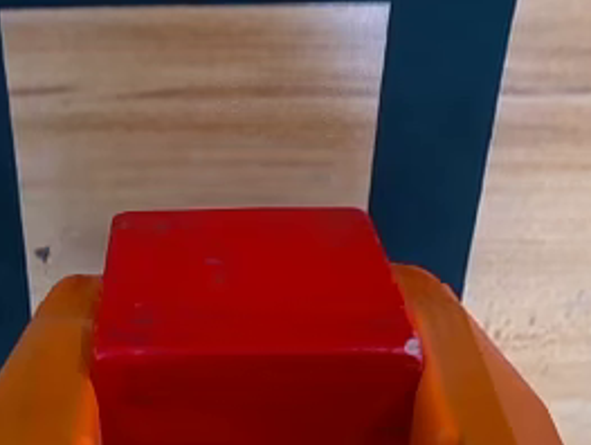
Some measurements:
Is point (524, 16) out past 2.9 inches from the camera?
Yes.
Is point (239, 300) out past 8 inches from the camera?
No.
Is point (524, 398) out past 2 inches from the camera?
Yes.
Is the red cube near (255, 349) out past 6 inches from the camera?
No.
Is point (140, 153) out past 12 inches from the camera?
No.
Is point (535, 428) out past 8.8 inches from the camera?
No.
